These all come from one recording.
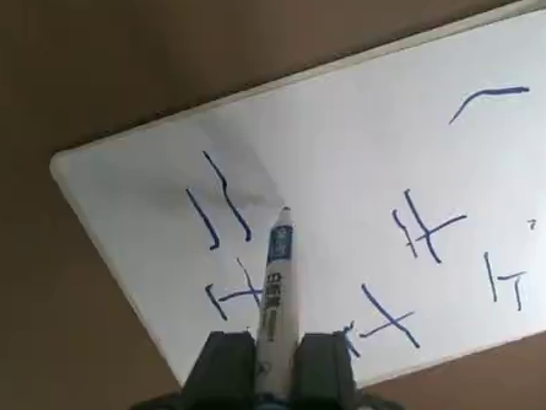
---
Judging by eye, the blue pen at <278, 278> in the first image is 6.9 inches from the camera.
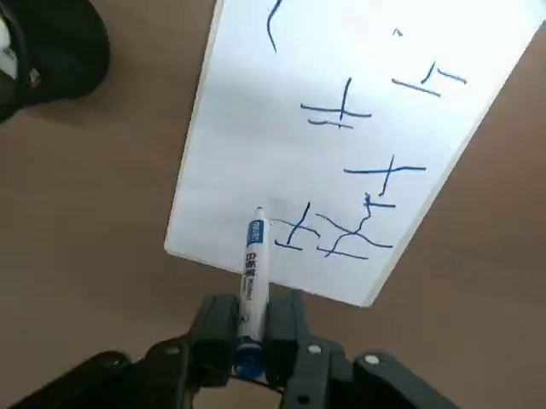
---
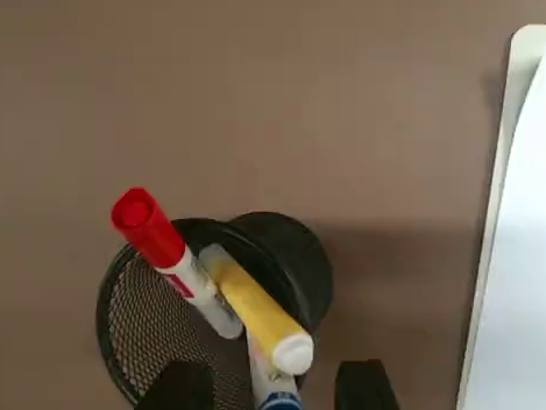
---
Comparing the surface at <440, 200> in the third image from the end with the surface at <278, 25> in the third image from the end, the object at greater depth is the surface at <440, 200> in the third image from the end.
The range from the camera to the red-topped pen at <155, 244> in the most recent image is 5.7 inches.
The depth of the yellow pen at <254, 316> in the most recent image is 6.1 inches.
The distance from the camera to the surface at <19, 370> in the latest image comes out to 12.4 inches.
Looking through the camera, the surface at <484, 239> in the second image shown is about 12.2 inches away.
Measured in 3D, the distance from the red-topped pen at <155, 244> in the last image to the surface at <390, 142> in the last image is 5.8 inches.
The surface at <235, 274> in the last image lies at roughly 7.0 inches from the camera.
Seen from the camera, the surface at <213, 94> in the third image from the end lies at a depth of 9.3 inches.
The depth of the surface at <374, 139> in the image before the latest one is 10.6 inches.
